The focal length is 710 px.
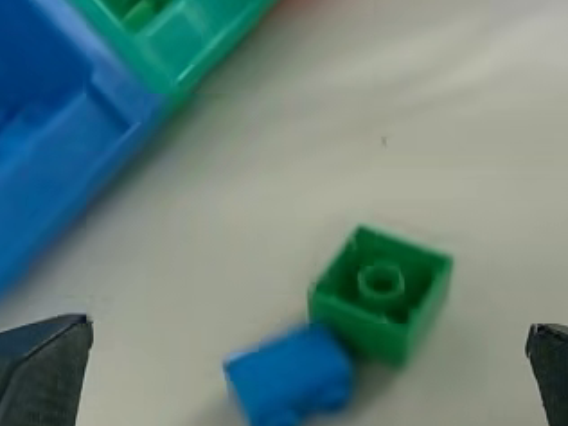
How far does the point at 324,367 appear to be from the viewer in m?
0.184

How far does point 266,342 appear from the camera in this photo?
0.632ft

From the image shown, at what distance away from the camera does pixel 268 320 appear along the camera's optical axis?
212mm

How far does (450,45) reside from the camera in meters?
0.308

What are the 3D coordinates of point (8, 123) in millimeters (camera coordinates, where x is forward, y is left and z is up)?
(269, 104, 34)

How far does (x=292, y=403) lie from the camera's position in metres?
0.180

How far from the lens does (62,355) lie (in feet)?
0.287

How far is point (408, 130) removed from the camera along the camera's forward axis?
0.268m

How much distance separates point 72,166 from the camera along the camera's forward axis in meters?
0.222

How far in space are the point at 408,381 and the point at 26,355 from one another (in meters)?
0.136

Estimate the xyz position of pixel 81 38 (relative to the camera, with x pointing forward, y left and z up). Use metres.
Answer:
(0.240, 0.067, 0.057)

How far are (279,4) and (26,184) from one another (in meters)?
0.183

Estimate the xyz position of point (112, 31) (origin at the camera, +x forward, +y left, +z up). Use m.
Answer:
(0.247, 0.059, 0.061)

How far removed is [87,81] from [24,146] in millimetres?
37

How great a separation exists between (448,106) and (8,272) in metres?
0.170

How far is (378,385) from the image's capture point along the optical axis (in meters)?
0.194
